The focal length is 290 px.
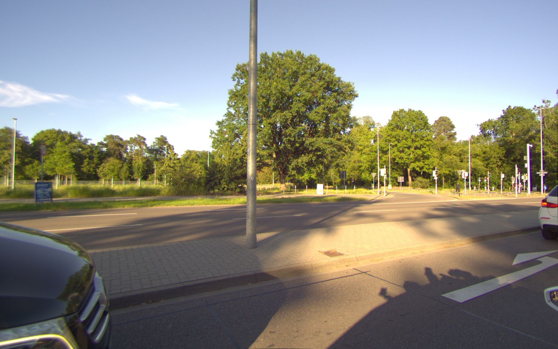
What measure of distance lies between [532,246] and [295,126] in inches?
1326

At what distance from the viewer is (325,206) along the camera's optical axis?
14.9 meters

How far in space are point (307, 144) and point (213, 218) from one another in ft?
108

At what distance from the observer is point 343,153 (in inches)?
1558

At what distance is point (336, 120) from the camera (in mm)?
37736

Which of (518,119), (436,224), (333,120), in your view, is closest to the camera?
(436,224)

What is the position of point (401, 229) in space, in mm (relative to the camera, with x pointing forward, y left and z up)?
(7502, -3160, -1316)

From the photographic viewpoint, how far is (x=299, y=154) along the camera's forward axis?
45.0m

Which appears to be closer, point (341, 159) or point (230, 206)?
point (230, 206)

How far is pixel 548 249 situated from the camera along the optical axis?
20.7 ft

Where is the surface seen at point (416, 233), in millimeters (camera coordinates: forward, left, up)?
(7119, -3379, -1346)

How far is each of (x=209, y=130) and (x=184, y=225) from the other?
37431mm

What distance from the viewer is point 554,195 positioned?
695 centimetres

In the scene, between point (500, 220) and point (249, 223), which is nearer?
point (249, 223)

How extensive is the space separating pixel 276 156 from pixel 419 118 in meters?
50.3

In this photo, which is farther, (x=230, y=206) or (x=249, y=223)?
(x=230, y=206)

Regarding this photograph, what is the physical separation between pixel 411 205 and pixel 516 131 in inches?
2662

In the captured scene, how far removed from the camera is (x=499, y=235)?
7.70 meters

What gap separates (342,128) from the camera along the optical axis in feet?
136

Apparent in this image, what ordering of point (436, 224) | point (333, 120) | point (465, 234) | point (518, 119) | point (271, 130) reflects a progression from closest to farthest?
point (465, 234), point (436, 224), point (333, 120), point (271, 130), point (518, 119)

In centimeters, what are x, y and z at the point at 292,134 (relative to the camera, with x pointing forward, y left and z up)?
(3648, -143, 518)

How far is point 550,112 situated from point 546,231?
6269 cm

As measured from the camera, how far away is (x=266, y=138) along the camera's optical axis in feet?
131
